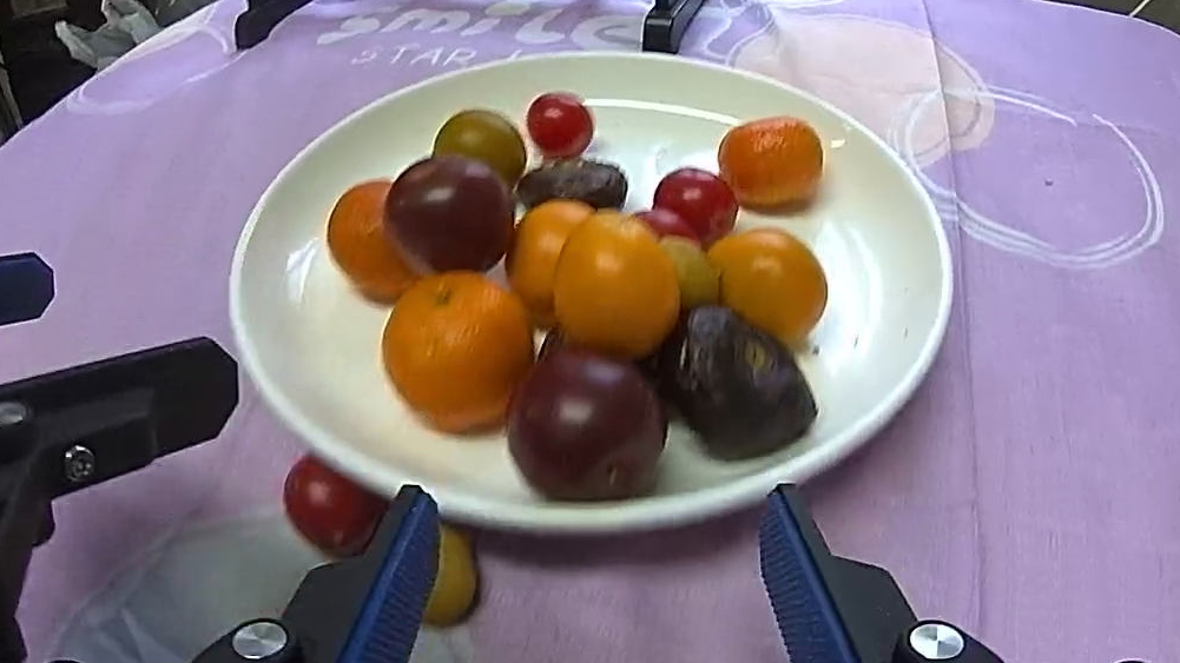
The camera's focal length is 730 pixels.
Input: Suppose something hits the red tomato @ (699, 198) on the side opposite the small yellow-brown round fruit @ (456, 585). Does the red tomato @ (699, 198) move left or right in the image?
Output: left
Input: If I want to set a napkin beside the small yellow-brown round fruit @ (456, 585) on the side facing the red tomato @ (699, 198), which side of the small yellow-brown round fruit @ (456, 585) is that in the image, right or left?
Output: right
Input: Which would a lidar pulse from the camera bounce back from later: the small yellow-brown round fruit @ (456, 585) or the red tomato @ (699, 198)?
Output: the red tomato
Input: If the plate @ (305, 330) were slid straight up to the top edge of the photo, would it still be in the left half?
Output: yes
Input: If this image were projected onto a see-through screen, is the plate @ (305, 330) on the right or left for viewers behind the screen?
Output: right
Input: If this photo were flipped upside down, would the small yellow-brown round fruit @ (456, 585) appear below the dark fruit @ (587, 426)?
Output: no
